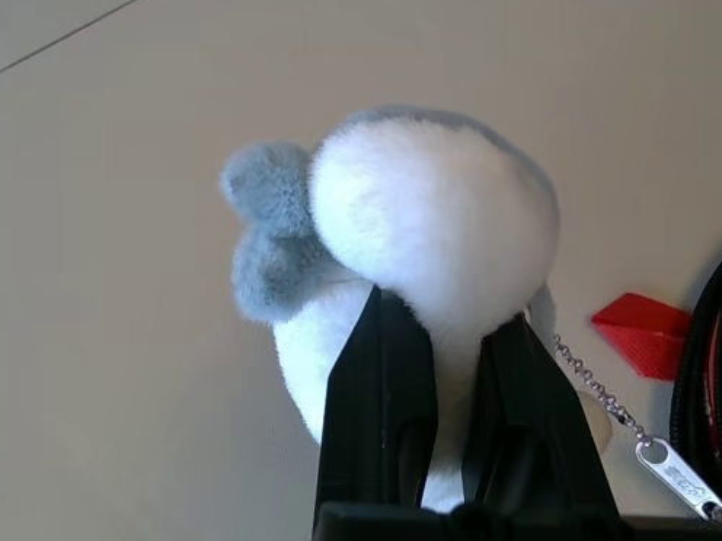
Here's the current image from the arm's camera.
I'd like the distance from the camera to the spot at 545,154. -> ~0.22 m
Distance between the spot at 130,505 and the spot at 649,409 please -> ~0.16 m
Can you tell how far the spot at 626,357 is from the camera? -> ~0.18 m
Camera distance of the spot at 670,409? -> ~0.17 m
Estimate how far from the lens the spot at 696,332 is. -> ~0.18 m
